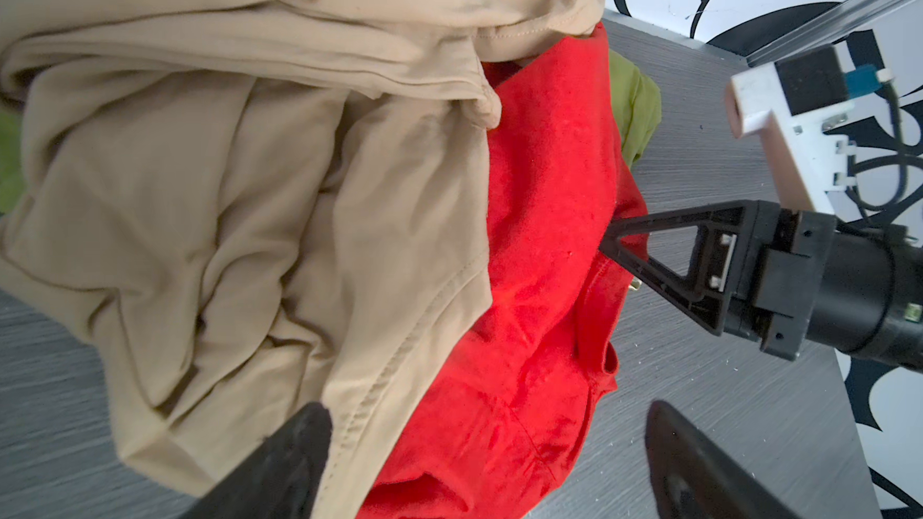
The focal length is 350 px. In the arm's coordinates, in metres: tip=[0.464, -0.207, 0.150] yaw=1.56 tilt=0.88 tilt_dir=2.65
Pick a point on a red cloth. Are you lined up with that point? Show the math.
Red cloth: at (509, 439)
Where the gripper would land if lowered straight down: (407, 397)
Gap right in the picture ≈ 0.094 m
Gap up in the picture ≈ -0.039 m
Picture right, in the arm's axes = (cos(yaw), sin(yaw)) = (cos(1.56), sin(1.56)) = (0.011, 1.000)
Picture up, in the arm's axes = (-sin(yaw), cos(yaw)) = (-1.000, 0.011)
Move = gap right × picture right + gap up × picture up = 0.094 × (0.011, 1.000) + (-0.039) × (-1.000, 0.011) = (0.040, 0.094) m
New position = tip + move = (0.464, -0.207) + (0.040, 0.094) = (0.504, -0.113) m
Length of the move = √(0.040² + 0.094²) = 0.102 m
Lined up (within 0.02 m)? 0.102 ≥ 0.02, so no
